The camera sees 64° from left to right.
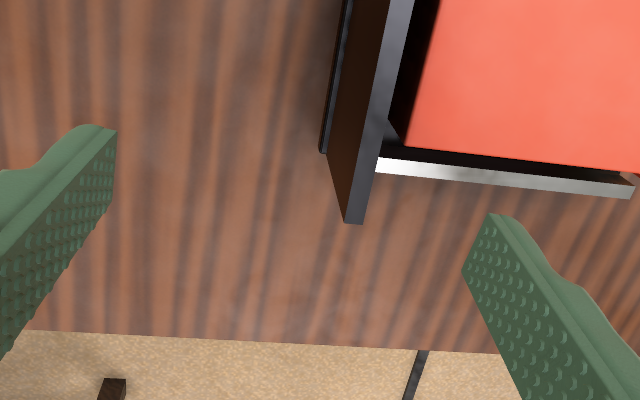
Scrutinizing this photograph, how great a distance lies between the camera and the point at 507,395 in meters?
1.671

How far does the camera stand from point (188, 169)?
13.69 inches

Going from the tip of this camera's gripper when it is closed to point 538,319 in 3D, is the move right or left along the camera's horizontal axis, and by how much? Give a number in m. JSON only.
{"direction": "right", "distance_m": 0.054}

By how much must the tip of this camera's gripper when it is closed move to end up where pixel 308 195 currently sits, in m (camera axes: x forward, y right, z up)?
(0.220, -0.004, 0.005)

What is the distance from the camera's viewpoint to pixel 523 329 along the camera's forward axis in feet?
0.394

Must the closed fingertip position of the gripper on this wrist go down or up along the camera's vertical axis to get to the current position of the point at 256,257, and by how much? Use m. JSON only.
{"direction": "down", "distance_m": 0.042}

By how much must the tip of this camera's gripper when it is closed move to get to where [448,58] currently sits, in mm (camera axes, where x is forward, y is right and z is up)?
(108, 69, 72)

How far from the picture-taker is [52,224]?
3.96 inches

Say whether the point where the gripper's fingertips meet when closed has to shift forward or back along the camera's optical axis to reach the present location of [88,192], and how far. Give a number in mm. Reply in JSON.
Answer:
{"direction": "back", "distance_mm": 28}

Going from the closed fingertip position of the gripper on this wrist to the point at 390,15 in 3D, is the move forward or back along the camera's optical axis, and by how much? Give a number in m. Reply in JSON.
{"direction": "forward", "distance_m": 0.069}

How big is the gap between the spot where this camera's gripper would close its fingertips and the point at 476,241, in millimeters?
52

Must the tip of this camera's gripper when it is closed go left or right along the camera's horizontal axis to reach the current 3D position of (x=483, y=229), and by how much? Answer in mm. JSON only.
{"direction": "right", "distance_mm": 52}

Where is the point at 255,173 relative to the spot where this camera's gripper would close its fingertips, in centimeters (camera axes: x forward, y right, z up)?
(20.8, -4.0, 2.0)

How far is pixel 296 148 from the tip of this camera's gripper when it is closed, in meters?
0.205

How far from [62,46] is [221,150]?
0.366 ft

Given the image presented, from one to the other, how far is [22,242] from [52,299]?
1.124 feet

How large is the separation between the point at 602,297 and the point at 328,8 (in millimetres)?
338

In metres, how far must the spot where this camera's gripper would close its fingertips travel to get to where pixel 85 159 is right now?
0.058

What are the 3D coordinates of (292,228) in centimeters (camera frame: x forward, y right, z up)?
(37.8, -2.0, -2.1)

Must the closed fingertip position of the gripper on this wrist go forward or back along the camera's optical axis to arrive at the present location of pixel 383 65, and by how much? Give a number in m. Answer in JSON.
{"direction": "forward", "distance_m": 0.079}
